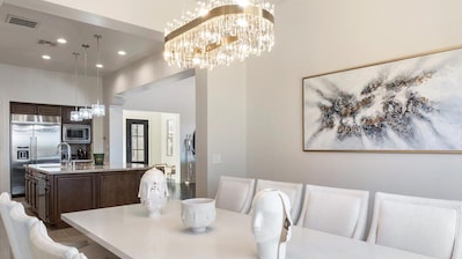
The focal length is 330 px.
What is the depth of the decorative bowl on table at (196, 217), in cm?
193.5
